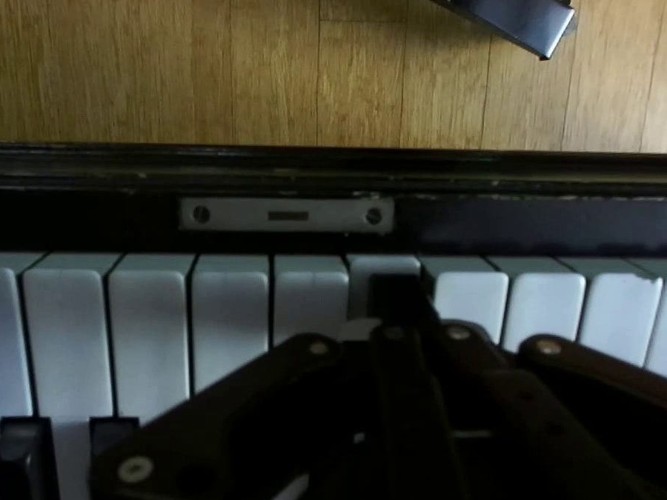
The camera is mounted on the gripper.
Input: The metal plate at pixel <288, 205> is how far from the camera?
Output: 17.1 cm
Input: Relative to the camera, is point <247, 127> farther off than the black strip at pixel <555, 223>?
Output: yes
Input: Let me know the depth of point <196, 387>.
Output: 16.3 cm
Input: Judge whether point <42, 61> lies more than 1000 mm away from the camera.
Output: no
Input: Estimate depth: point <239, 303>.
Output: 15.7 cm
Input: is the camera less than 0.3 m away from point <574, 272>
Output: yes
